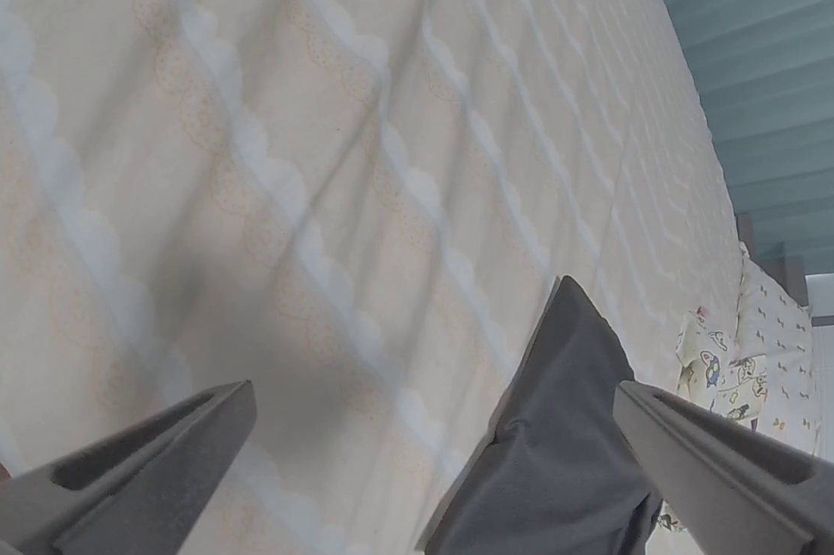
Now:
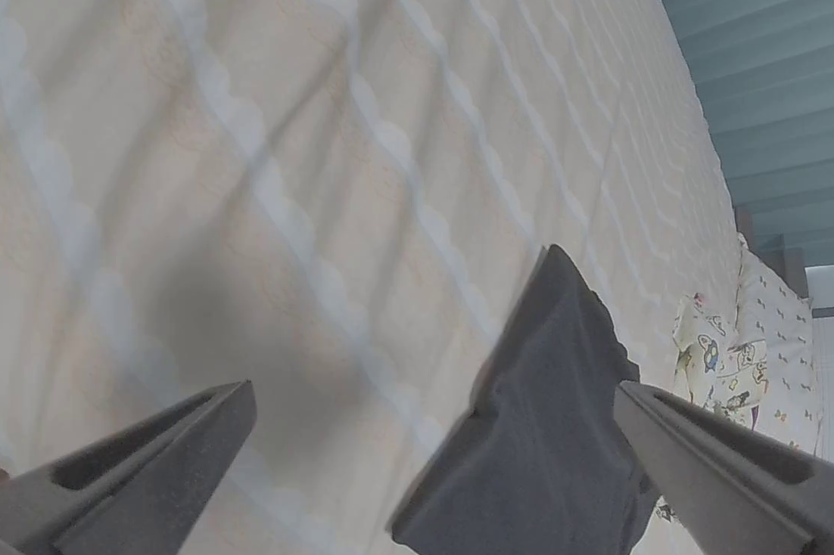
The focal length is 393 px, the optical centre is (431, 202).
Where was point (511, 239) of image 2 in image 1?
[529, 273]
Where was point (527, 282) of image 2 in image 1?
[543, 314]
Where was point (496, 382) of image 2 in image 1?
[516, 413]
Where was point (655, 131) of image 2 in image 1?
[662, 148]
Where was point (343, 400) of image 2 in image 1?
[379, 440]
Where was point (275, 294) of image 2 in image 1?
[319, 349]
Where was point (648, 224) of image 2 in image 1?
[655, 244]
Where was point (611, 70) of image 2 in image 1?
[621, 92]
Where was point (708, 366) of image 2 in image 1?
[710, 381]
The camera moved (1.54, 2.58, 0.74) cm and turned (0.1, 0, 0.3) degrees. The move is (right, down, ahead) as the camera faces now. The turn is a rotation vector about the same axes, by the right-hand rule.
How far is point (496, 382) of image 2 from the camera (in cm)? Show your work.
In image 1: (516, 413)
Lens distortion: too large to triangulate
Depth ≈ 21.5 cm
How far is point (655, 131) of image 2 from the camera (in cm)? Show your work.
In image 1: (662, 148)
Lens distortion: too large to triangulate
Depth ≈ 58.4 cm
